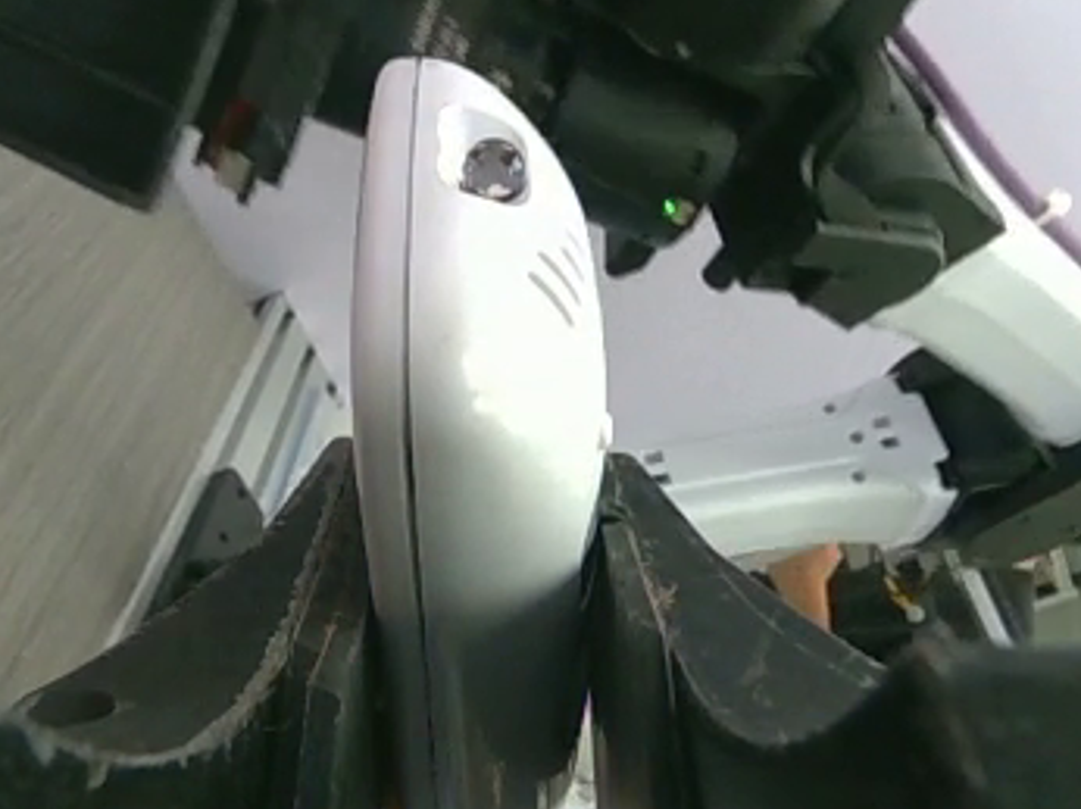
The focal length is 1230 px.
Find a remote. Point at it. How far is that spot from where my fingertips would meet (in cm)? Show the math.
Where the fingertips would meet: pixel (487, 469), depth ≈ 14.9 cm
Remote: pixel (476, 345), depth ≈ 9.0 cm
Ahead = object depth − fingertip depth = 9.0 − 14.9 = -5.9 cm
Right of the fingertips ≈ 0.0 cm
Down from the fingertips ≈ -1.6 cm
Total distance = √(ahead² + right² + down²) = √((-5.9)² + 0.0² + (-1.6)²) = 6.1 cm
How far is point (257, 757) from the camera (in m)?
0.062
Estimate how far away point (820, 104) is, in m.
0.311
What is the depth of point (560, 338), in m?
0.097
